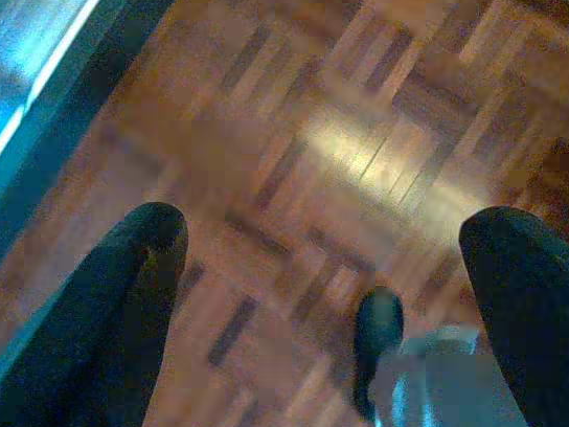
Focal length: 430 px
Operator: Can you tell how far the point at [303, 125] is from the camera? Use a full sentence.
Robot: The point at [303, 125] is at a depth of 64.1 centimetres.
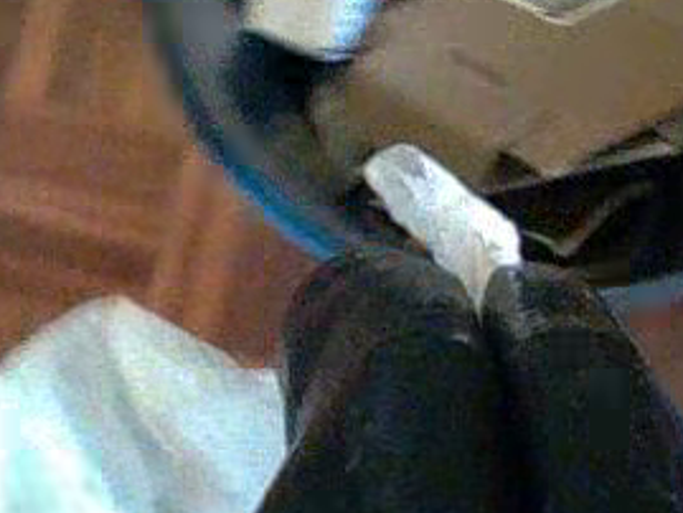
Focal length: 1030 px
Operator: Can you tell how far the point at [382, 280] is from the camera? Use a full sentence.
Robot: The point at [382, 280] is at a depth of 8.3 centimetres.
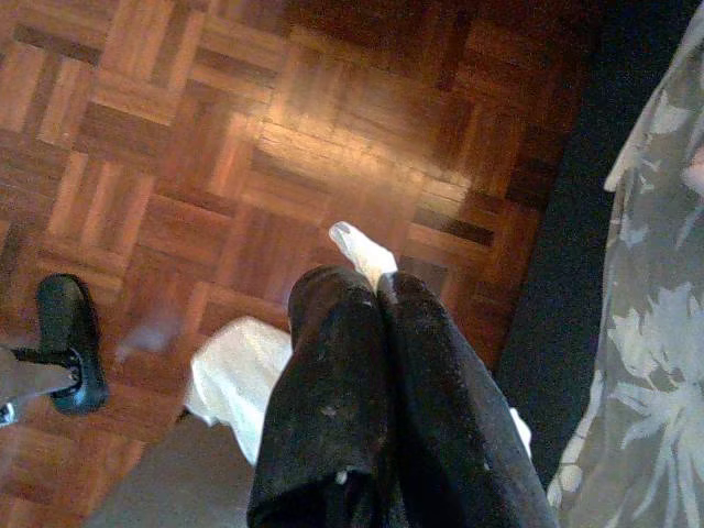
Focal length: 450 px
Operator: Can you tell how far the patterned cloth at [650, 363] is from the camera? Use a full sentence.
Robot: The patterned cloth at [650, 363] is at a depth of 37.2 centimetres.
